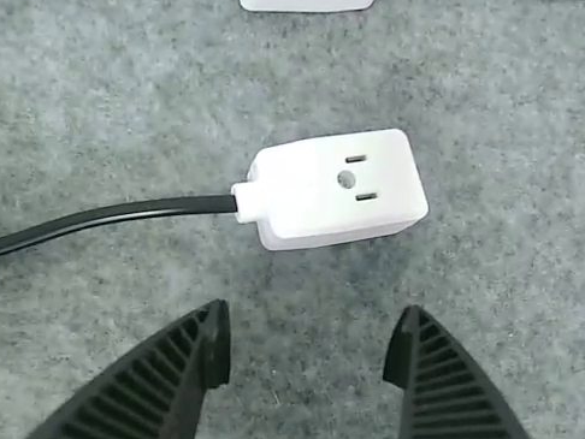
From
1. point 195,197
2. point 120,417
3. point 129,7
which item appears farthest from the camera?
point 129,7

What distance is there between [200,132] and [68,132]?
4.1 cm

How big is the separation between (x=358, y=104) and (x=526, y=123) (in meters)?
0.066

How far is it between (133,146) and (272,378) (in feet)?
0.276

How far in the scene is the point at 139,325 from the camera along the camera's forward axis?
0.510 ft

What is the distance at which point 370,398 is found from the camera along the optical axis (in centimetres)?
16.4

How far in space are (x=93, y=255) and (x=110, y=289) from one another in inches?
0.45

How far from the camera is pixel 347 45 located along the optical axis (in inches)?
7.92

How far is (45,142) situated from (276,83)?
7.8 centimetres

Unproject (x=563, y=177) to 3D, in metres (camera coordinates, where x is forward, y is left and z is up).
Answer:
(0.205, -0.099, 0.015)

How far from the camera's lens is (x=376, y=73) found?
0.200m

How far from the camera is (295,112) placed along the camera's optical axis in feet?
0.617

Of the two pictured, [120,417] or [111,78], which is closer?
[120,417]

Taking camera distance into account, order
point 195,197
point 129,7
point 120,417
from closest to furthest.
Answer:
point 120,417 < point 195,197 < point 129,7

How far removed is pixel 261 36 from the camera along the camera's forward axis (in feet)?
0.636

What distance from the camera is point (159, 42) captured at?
184 mm

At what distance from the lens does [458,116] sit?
7.99 inches

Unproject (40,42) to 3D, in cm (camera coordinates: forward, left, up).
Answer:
(17.4, 8.2, 5.7)

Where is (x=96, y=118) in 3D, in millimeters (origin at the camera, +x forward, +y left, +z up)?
(171, 62, 32)

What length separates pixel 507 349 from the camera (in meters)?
0.180

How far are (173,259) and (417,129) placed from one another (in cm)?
9.8

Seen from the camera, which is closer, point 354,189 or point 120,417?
point 120,417

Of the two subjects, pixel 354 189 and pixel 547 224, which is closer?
pixel 354 189
